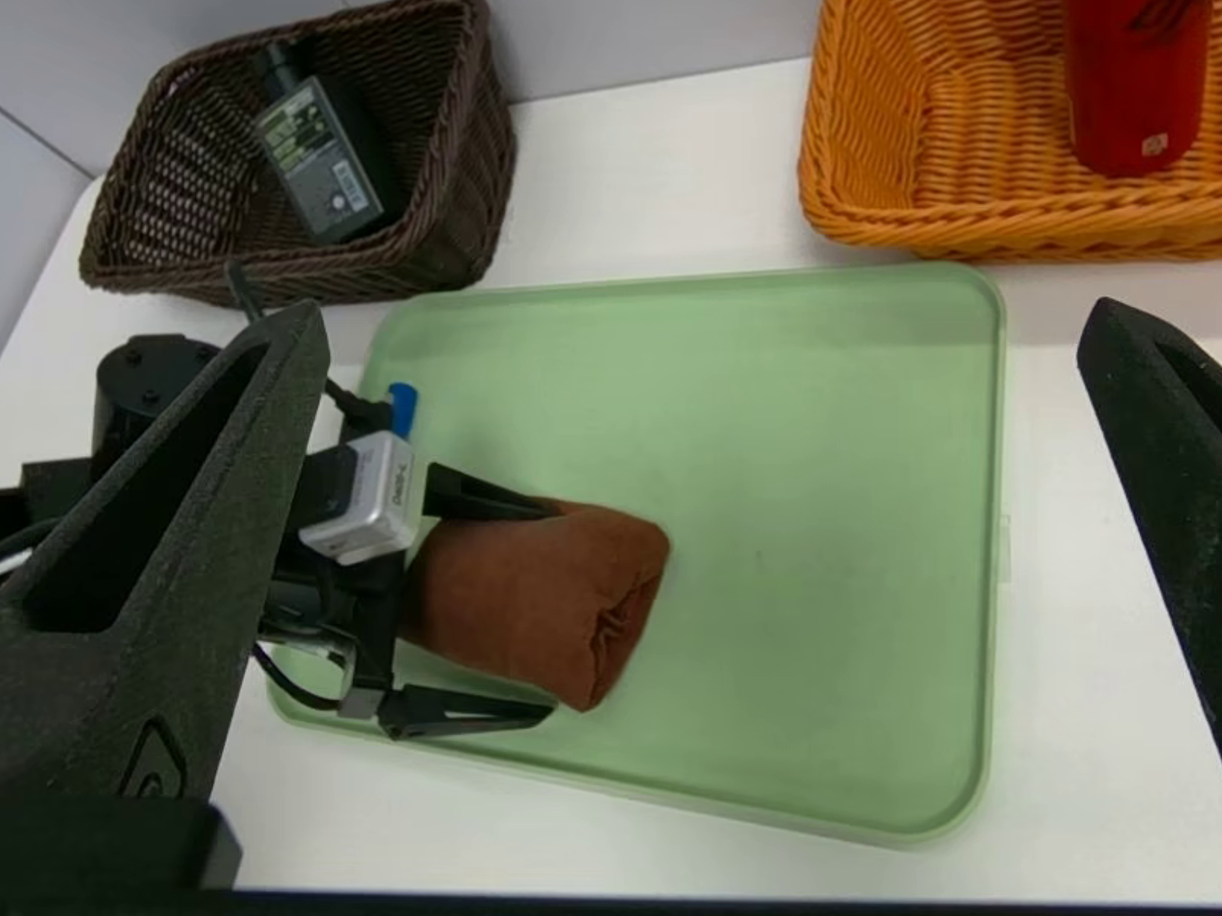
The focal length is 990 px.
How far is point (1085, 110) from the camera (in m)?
0.451
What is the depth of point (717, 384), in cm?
52.8
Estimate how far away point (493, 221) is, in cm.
64.0
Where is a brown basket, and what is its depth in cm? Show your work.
Location: (190, 210)
Opposite edges: (96, 203), (510, 127)
Span in the image = √((510 - 96)² + (203 - 127)²) = 421 px
Real span ≈ 29.4 cm
Depth = focal length · real span / span in the image = 990 · 29.4 / 421 = 69.1 cm
